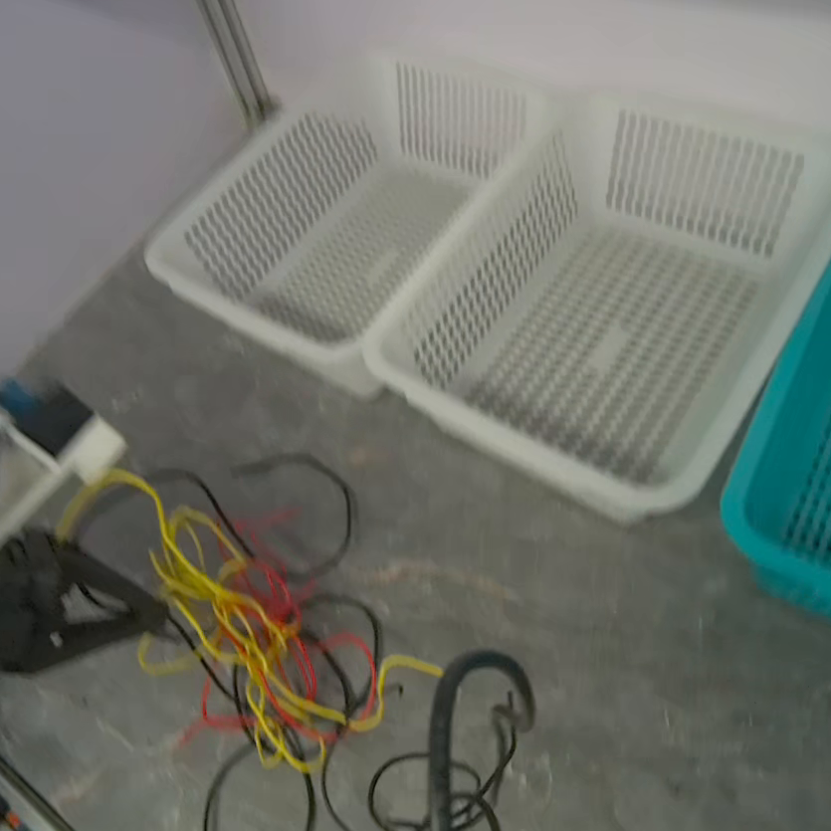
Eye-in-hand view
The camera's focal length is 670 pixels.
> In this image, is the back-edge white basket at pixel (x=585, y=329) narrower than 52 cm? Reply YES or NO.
YES
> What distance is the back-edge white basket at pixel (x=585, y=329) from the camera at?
0.596 m
